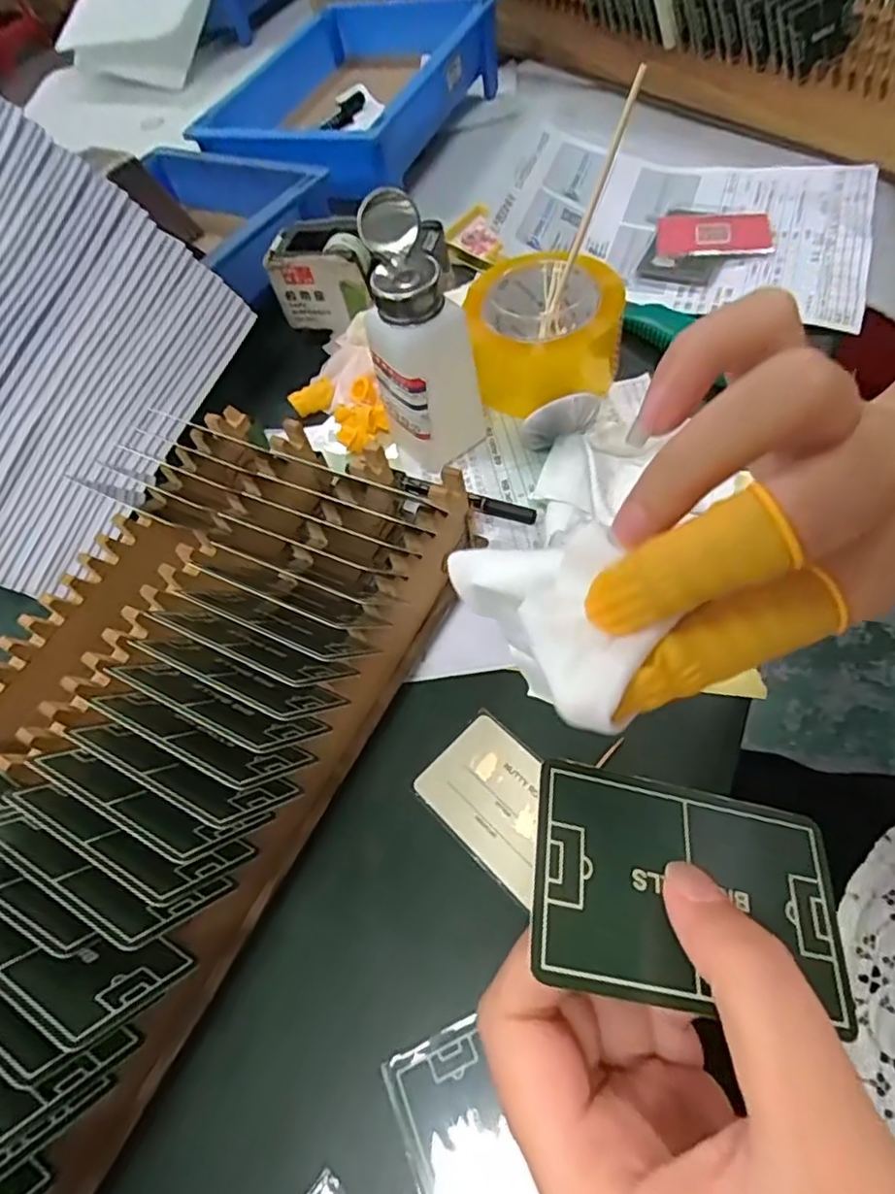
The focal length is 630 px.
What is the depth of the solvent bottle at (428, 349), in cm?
38.7
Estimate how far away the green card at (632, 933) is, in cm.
16.4
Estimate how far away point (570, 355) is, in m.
0.42
